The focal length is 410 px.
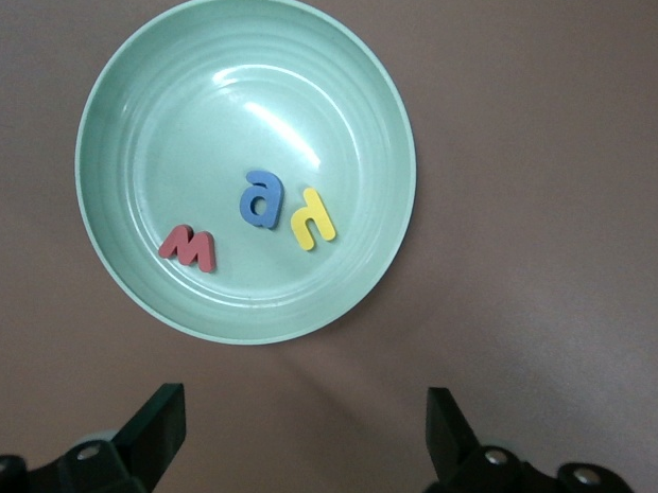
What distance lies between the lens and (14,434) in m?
0.29

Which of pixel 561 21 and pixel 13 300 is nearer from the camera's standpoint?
pixel 561 21

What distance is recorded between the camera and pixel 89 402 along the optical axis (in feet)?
0.94

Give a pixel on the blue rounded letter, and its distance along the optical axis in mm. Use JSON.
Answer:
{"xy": [262, 199], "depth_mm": 255}

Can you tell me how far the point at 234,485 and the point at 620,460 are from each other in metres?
0.25

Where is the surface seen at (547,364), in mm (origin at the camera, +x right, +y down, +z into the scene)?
(137, 74, 254)

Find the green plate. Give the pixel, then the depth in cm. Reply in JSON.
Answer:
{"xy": [139, 88], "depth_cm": 25.0}

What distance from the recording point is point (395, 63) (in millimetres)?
247

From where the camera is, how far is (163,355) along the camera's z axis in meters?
0.28

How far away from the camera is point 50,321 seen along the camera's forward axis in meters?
0.28

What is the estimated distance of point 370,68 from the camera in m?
0.23

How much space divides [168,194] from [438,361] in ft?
0.67

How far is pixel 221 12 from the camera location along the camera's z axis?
23.5cm

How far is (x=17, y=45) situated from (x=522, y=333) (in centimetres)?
37.3

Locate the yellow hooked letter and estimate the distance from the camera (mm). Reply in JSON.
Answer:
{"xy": [313, 217], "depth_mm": 249}

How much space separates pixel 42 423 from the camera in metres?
0.29

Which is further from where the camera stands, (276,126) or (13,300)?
(13,300)

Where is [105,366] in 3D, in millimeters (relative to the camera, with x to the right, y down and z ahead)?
(-154, 83, 282)

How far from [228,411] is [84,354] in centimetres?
10.8

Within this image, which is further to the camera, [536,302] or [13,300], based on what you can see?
[13,300]
